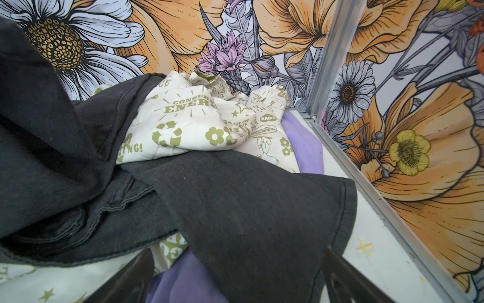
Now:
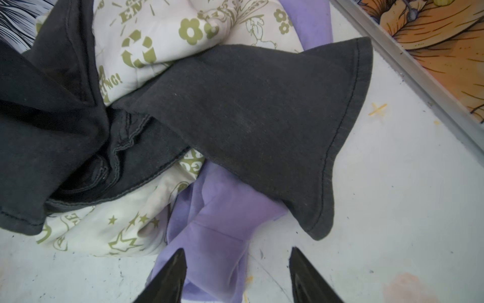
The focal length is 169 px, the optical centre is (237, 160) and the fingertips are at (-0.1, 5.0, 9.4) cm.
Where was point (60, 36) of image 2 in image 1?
[111, 103]
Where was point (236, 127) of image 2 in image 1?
[229, 225]
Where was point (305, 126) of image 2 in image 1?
[295, 243]
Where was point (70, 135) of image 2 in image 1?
[67, 181]
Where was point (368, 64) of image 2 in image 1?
[354, 201]
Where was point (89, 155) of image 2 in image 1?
[72, 205]
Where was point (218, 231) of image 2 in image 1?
out of view
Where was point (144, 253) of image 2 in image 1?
out of view
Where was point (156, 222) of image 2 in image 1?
out of view
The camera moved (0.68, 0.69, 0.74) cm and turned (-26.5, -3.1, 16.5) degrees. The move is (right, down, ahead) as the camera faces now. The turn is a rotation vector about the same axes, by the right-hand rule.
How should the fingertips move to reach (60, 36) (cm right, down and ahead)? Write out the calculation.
Same point in image 1: (111, 103)
Lens distortion: small, but non-square pixels can throw off triangulation
Depth by eye ≈ 16.8 cm
Right of the camera ≈ -17.4 cm
Down from the camera ≈ -11.5 cm
Offset = (right, down, depth) - fingertips = (-17.4, -11.5, 16.8) - (-0.1, 5.0, 9.4) = (-17.3, -16.5, 7.4) cm
If I closed now, would that point be between the fingertips? no
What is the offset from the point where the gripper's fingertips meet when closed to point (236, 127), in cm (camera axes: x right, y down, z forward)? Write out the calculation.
Same point in image 1: (229, 225)
Lens distortion: small, but non-square pixels can throw off triangulation
Depth by eye ≈ 13.3 cm
Right of the camera ≈ -0.1 cm
Down from the camera ≈ -2.4 cm
Offset = (right, down, depth) - fingertips = (-0.1, -2.4, 13.3) - (-0.1, 5.0, 9.4) = (0.0, -7.4, 3.9) cm
If I closed now, would that point be between the fingertips? no
